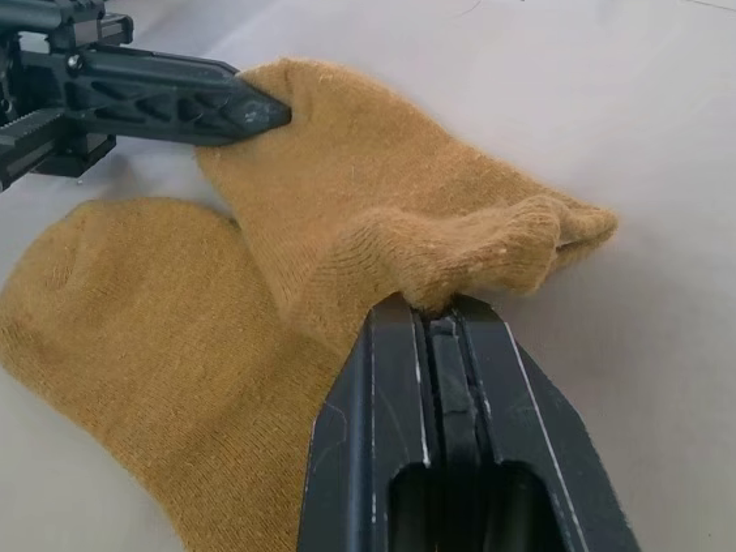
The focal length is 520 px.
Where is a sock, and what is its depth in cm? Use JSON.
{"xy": [188, 334], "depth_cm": 14.7}
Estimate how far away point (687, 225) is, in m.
0.139
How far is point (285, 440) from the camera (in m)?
0.119
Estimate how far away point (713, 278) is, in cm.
12.9
